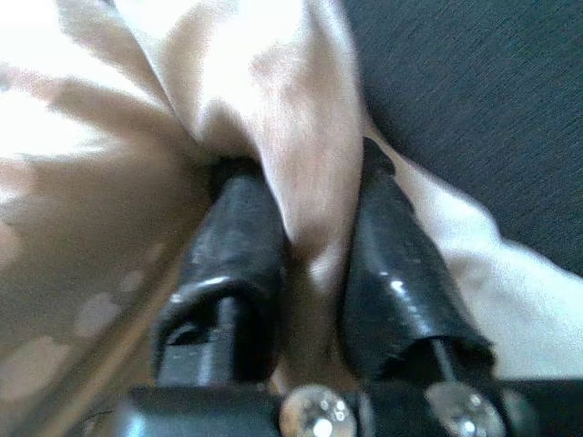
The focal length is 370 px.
The z-distance from the camera to the spot at (210, 116) is 2.5 in.
The spot at (486, 70) and the spot at (449, 18) sit about 0.9 in from each other.
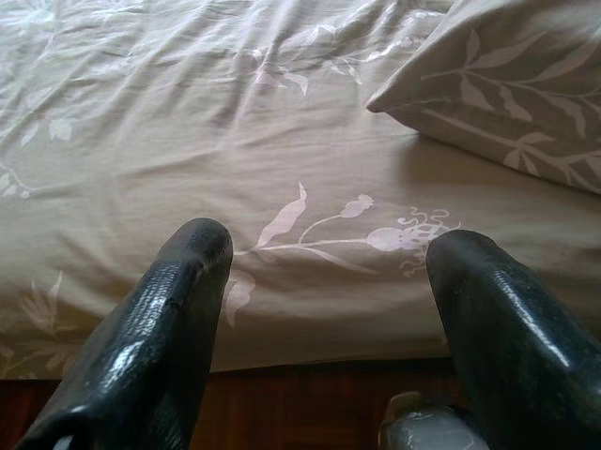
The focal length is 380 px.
The z-distance from the camera to the spot at (529, 298) is 2.5 in.
The spot at (283, 207) and the spot at (71, 105) sit about 11.7 in from each other.
